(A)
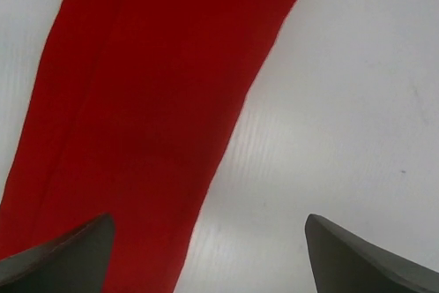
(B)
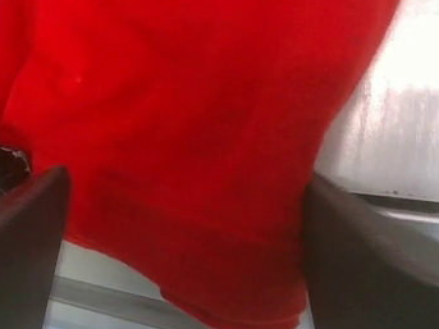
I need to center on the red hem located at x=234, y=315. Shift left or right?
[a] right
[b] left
[a]
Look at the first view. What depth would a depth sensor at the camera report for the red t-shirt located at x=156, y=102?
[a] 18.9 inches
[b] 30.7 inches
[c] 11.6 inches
[c]
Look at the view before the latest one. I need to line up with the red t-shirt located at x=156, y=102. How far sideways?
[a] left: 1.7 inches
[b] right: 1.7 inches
[a]
